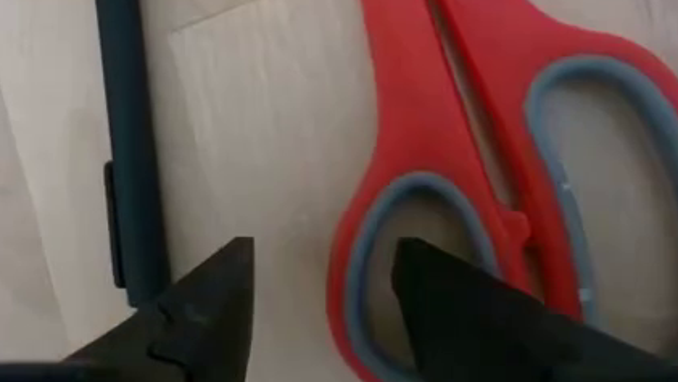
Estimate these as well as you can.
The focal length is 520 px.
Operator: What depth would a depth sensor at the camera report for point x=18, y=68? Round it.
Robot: Looks like 0.12 meters.
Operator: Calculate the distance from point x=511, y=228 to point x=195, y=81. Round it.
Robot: Best guess: 0.07 meters.
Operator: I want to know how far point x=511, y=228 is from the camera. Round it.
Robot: About 0.10 meters.
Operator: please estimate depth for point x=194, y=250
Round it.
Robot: Looks like 0.12 meters.
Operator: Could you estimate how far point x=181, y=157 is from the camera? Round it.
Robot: 0.11 meters.
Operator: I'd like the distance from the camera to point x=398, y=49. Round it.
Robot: 0.10 meters.
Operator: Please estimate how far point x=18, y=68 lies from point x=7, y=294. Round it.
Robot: I'd say 0.06 meters.
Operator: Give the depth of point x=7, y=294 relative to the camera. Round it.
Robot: Maybe 0.12 meters.
